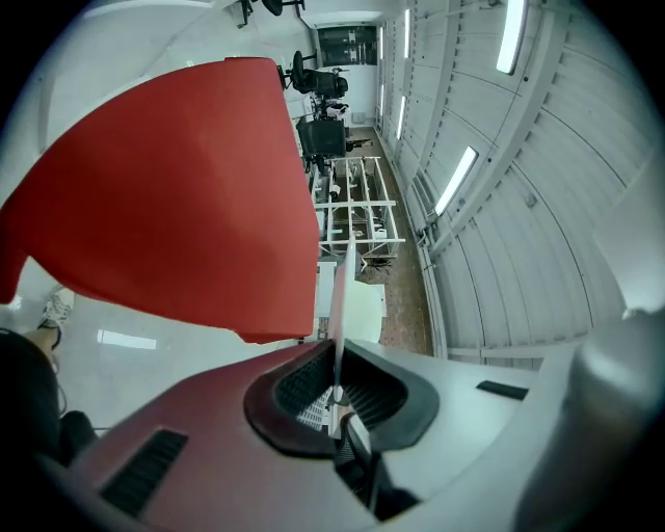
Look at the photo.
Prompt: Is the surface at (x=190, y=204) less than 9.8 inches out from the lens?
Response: yes

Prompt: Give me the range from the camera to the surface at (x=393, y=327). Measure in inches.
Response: Maybe 104.5 inches.

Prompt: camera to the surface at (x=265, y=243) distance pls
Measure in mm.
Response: About 304 millimetres from the camera.

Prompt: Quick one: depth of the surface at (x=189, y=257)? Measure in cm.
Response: 13.2 centimetres.

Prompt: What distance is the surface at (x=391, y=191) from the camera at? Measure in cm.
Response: That's 402.9 centimetres.

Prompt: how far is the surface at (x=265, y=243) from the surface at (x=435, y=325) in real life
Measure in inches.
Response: I'd say 121.2 inches.

